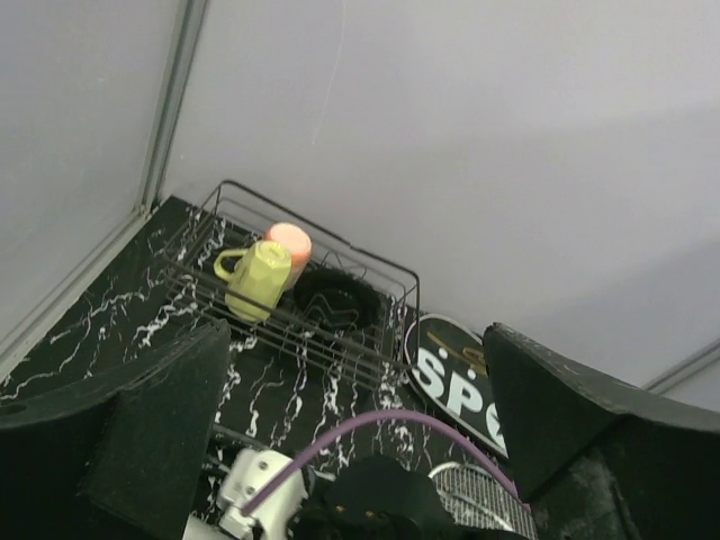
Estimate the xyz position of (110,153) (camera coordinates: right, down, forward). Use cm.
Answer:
(-35.4, -17.0, 61.2)

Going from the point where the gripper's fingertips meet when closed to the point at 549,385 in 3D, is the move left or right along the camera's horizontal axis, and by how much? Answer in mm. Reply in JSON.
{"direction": "right", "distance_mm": 46}

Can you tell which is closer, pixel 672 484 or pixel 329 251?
pixel 672 484

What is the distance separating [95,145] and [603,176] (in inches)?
30.65

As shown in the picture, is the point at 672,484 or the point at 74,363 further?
the point at 74,363

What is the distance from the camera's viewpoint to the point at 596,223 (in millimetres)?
798

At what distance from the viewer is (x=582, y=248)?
32.81 inches

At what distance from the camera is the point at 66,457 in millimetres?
64

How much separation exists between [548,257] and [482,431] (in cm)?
35.6

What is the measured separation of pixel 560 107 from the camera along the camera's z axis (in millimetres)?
679

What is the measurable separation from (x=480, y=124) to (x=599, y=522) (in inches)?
27.72

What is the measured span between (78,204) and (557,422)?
662 mm

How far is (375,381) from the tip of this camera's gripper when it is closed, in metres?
0.634

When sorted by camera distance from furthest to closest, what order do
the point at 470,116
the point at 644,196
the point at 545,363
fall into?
the point at 644,196 → the point at 470,116 → the point at 545,363

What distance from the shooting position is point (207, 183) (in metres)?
0.823

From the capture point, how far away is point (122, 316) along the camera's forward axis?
62.1 centimetres

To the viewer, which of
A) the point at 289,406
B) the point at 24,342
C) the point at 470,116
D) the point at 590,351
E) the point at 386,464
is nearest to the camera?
the point at 386,464

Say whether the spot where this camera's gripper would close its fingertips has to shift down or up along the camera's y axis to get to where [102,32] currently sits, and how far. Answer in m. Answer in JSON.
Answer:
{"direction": "up", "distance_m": 0.281}

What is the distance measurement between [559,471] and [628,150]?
76.8 centimetres

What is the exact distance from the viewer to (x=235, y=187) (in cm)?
82.1

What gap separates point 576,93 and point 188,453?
0.740 m

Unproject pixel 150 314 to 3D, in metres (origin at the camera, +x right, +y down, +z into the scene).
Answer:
(-0.312, 0.059, 0.644)

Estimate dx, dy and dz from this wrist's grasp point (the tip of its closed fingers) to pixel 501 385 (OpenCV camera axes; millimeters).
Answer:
(44, 15, -16)

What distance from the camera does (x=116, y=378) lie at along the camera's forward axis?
0.090 m

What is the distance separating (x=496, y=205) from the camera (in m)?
0.795

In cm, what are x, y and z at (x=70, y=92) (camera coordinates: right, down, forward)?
(-31.0, -19.3, 46.1)

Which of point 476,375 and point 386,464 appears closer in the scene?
point 386,464
